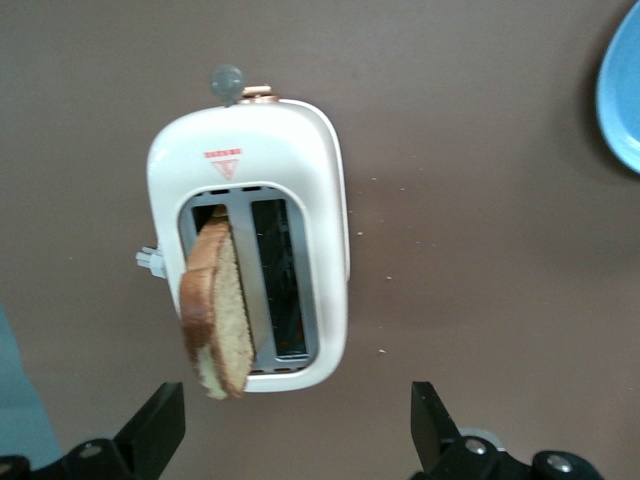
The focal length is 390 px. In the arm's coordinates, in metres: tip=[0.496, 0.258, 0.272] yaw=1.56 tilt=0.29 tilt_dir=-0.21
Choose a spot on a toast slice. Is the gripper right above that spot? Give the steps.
Toast slice: at (216, 332)
Spot straight below the gripper: (318, 271)
Gap right in the image: about -0.053 m
Gap up in the image: about -0.006 m
Image right, in the arm's axes = (cos(yaw), sin(yaw)) = (cos(1.56), sin(1.56)) = (0.011, 1.000)
Image up, in the arm's axes = (-sin(yaw), cos(yaw)) = (-1.000, 0.011)
Move = gap right * image right + gap up * image up = -0.053 * (0.011, 1.000) + (-0.006) * (-1.000, 0.011) = (0.005, -0.053) m
Target = tip + move = (0.496, 0.258) + (0.005, -0.053) = (0.501, 0.205) m
Length of the move = sqrt(0.005^2 + (-0.053)^2) = 0.053 m
Lined up (within 0.02 m)? 0.053 >= 0.02, so no
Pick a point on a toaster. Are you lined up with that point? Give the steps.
Toaster: at (258, 155)
Spot straight below the gripper: (318, 271)
Gap right in the image: about -0.037 m
Gap up in the image: about 0.082 m
Image right, in the arm's axes = (cos(yaw), sin(yaw)) = (cos(1.56), sin(1.56)) = (0.011, 1.000)
Image up, in the arm's axes = (-sin(yaw), cos(yaw)) = (-1.000, 0.011)
Move = gap right * image right + gap up * image up = -0.037 * (0.011, 1.000) + 0.082 * (-1.000, 0.011) = (-0.082, -0.036) m
Target = tip + move = (0.496, 0.258) + (-0.082, -0.036) = (0.414, 0.222) m
Length of the move = sqrt((-0.082)^2 + (-0.036)^2) = 0.090 m
Lined up (within 0.02 m)? 0.090 >= 0.02, so no
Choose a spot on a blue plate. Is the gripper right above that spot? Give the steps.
Blue plate: at (618, 80)
Spot straight below the gripper: (318, 271)
Gap right in the image: about 0.274 m
Gap up in the image: about 0.124 m
Image right, in the arm's axes = (cos(yaw), sin(yaw)) = (cos(1.56), sin(1.56)) = (0.011, 1.000)
Image up, in the arm's axes = (-sin(yaw), cos(yaw)) = (-1.000, 0.011)
Move = gap right * image right + gap up * image up = 0.274 * (0.011, 1.000) + 0.124 * (-1.000, 0.011) = (-0.121, 0.275) m
Target = tip + move = (0.496, 0.258) + (-0.121, 0.275) = (0.375, 0.533) m
Length of the move = sqrt((-0.121)^2 + 0.275^2) = 0.300 m
Lined up (within 0.02 m)? 0.300 >= 0.02, so no
